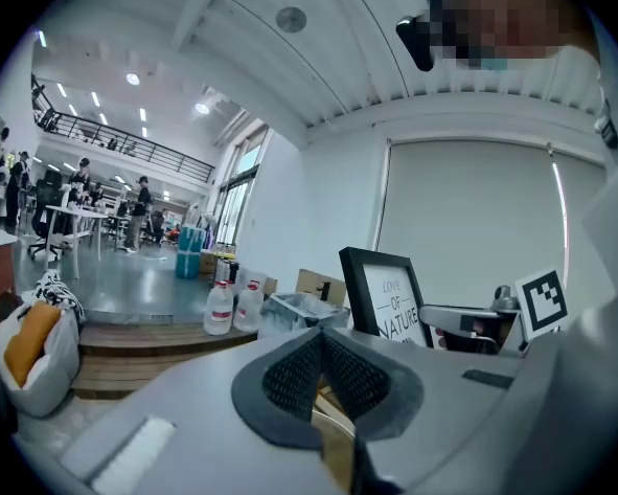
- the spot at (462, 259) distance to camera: 91 centimeters
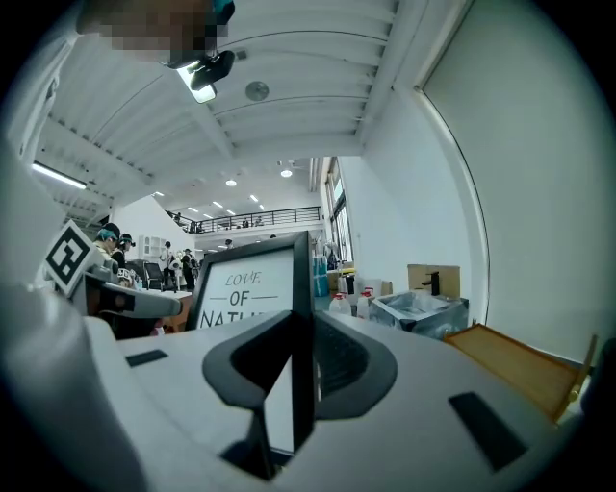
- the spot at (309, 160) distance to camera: 527 centimeters
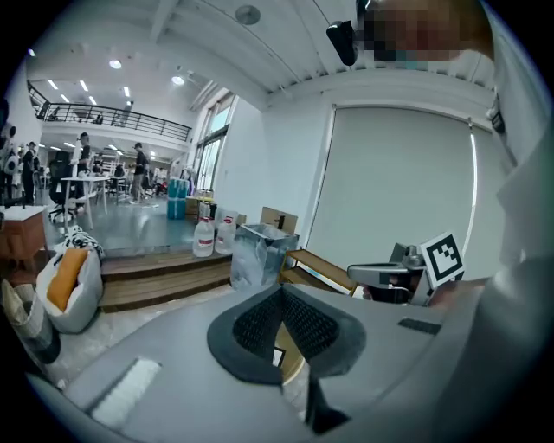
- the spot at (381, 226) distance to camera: 112 centimeters
